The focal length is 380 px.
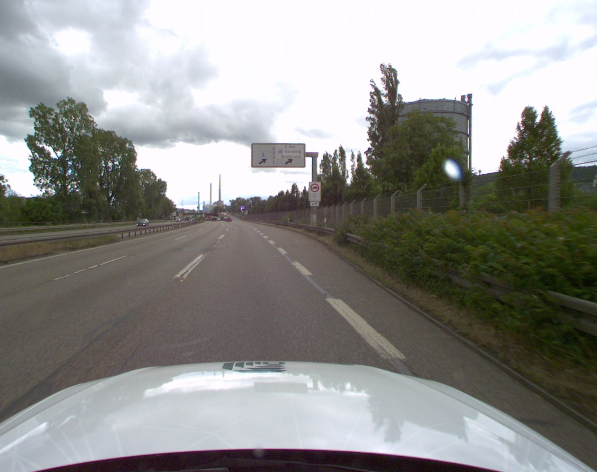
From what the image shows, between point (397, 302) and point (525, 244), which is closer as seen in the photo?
point (525, 244)

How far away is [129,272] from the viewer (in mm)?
10384

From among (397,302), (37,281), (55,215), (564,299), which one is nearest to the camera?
(564,299)

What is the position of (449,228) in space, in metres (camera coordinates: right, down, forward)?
(2.34, -0.13, 6.50)

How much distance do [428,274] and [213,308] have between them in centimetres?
375

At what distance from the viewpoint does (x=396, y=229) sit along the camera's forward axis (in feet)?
31.7

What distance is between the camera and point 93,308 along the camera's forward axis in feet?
20.5

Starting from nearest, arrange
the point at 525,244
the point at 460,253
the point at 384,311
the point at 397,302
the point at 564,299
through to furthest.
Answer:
the point at 564,299, the point at 525,244, the point at 460,253, the point at 384,311, the point at 397,302

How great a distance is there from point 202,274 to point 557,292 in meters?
7.93

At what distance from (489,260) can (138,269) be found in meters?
9.38

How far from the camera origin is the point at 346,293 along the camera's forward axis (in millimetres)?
7715

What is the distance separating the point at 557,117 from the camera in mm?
16645

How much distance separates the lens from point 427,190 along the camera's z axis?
10.2 metres

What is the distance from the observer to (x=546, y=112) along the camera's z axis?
16.4 meters

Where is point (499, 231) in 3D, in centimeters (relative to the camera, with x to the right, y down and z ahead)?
(232, -7, 492)

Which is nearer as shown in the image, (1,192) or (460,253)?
(460,253)

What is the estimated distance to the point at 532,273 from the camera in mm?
4274

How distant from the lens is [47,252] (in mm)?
15680

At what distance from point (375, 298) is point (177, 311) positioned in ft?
11.5

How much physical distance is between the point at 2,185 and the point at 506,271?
60.2 m

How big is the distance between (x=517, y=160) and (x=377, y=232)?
8808 mm

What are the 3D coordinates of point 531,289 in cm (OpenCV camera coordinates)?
(226, 51, 419)

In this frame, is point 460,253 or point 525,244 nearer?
point 525,244
